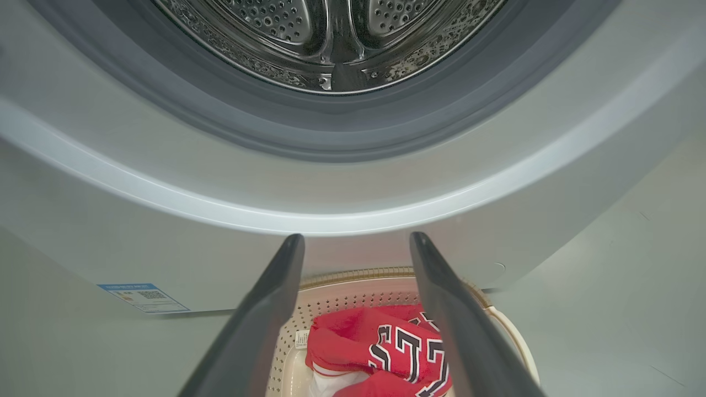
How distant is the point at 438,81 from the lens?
0.191 m

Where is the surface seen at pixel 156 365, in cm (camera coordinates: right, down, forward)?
(-26.8, 23.4, 35.2)

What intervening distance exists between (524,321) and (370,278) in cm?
29.0

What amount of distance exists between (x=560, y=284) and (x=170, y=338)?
62.5 centimetres

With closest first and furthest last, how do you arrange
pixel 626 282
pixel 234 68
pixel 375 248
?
pixel 234 68, pixel 375 248, pixel 626 282

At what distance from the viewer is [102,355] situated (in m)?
0.353

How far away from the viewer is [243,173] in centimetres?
20.5

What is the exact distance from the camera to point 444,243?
28.1 cm

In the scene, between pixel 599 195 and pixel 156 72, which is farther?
pixel 599 195

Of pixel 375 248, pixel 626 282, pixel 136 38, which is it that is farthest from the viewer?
pixel 626 282

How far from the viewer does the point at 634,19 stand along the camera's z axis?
141mm

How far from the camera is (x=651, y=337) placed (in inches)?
16.22

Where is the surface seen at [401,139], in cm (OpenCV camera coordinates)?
(3.4, -3.7, 19.2)

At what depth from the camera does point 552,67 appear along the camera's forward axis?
0.160 m

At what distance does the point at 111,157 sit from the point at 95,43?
81 mm

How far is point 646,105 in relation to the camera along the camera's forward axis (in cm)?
17.0

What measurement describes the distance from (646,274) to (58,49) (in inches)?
32.01

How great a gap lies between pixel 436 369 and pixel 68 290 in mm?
549

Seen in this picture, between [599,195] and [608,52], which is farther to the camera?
[599,195]

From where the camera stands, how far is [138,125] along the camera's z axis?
162 mm

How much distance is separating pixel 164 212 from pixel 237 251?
0.079 metres

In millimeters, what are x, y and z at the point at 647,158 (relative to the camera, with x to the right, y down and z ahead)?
(244, -29, 215)

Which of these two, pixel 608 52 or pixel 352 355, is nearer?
pixel 608 52
